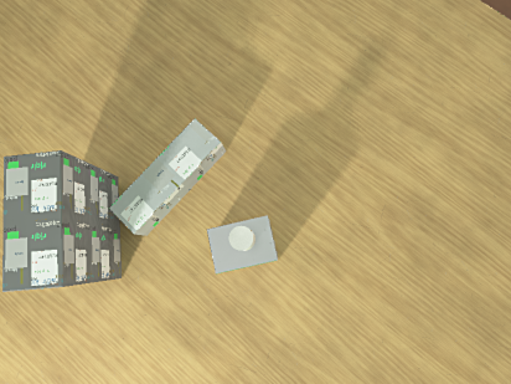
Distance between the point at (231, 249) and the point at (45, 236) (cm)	16.7 cm
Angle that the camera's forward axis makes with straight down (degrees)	8 degrees
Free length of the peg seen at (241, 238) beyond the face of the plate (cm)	3.3 cm
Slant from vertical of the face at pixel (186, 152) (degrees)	90 degrees
